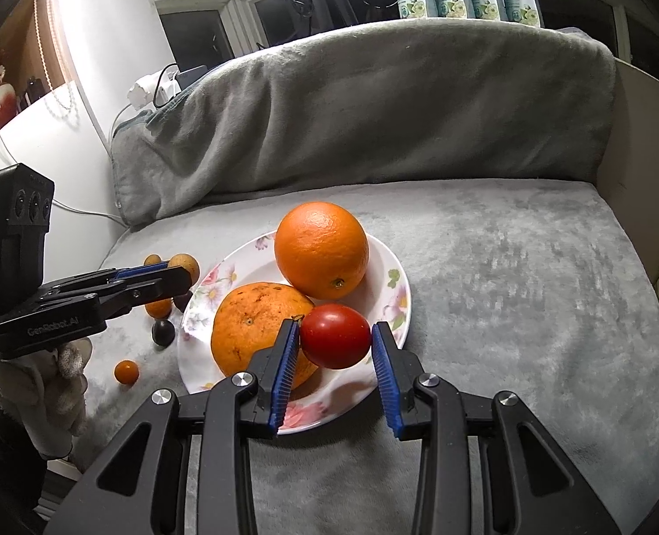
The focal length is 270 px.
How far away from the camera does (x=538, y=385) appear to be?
0.12 meters

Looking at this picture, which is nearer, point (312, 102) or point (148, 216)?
point (312, 102)

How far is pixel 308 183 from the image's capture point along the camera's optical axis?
35.0 cm

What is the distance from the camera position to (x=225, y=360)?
0.458ft

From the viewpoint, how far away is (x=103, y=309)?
0.10m

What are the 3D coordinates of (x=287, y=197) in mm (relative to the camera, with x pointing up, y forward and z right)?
(93, 350, -56)

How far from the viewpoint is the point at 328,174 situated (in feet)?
1.10

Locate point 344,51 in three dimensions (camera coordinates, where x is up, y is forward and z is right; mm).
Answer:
(224, 214, 15)

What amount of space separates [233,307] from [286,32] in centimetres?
116.8

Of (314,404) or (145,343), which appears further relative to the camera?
(145,343)

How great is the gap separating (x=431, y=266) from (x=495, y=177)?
6.66 inches

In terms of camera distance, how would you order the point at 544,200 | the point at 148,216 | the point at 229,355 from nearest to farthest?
the point at 229,355 → the point at 544,200 → the point at 148,216

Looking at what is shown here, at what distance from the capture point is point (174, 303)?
9.91 inches

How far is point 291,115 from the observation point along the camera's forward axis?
10.79 inches

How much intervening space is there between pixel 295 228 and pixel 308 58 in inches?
8.06

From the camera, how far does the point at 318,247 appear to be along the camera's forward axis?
0.16 meters

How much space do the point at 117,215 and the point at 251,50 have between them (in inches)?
33.00

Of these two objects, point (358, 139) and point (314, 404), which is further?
point (358, 139)

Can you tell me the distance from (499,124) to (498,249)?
149 mm

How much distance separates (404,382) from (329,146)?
0.934 ft

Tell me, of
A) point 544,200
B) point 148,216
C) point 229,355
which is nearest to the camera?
point 229,355

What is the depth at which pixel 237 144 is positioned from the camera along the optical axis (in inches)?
12.39

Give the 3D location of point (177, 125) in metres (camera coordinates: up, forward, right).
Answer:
(0.203, 0.307, -0.221)
